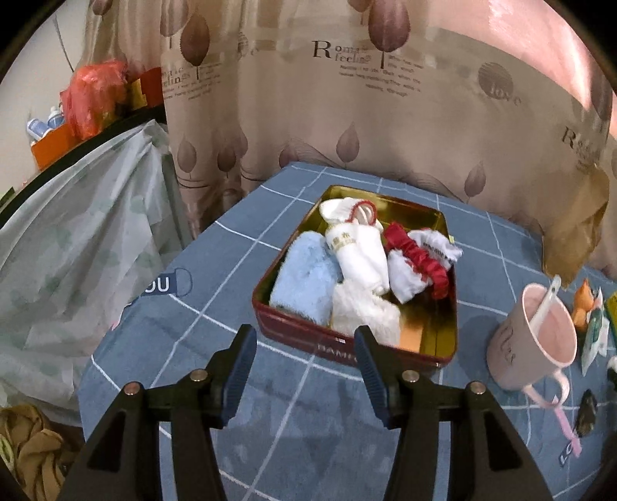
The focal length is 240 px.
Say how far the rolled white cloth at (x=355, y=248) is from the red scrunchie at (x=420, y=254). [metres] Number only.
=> 0.078
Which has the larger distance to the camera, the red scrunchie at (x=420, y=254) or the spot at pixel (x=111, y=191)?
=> spot at pixel (x=111, y=191)
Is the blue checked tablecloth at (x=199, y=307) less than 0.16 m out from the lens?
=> No.
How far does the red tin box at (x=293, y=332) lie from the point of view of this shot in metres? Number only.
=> 0.186
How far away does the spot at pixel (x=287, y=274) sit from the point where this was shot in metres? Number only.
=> 0.217
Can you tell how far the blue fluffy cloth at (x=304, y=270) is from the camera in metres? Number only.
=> 0.229
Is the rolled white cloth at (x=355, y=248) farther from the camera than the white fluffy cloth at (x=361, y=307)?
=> Yes.
